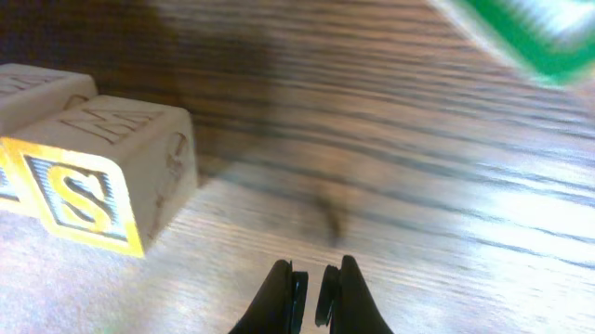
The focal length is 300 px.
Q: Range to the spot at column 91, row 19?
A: about 8.0 centimeters
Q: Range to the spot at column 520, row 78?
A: about 6.5 centimeters
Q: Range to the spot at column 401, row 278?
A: about 10.4 centimeters
